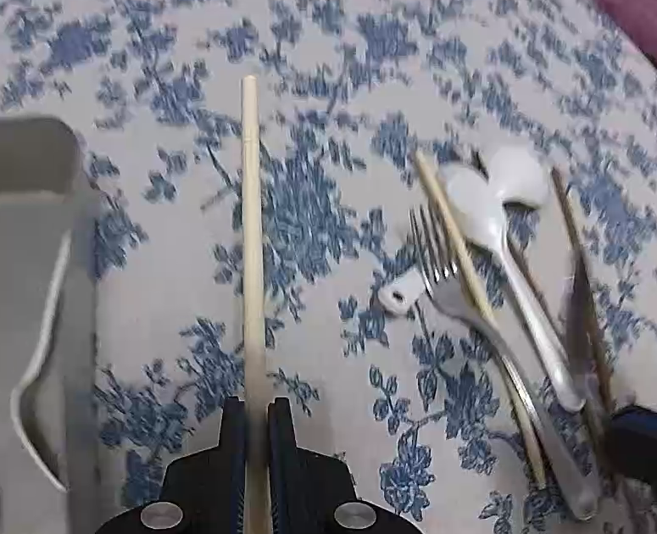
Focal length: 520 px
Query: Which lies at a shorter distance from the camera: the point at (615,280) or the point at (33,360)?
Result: point at (33,360)
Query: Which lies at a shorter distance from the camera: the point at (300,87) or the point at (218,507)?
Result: point at (218,507)
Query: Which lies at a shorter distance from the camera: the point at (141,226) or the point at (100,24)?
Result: point at (141,226)
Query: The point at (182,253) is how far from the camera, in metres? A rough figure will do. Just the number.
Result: 0.24
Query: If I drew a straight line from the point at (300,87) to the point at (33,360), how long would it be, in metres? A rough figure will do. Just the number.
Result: 0.23
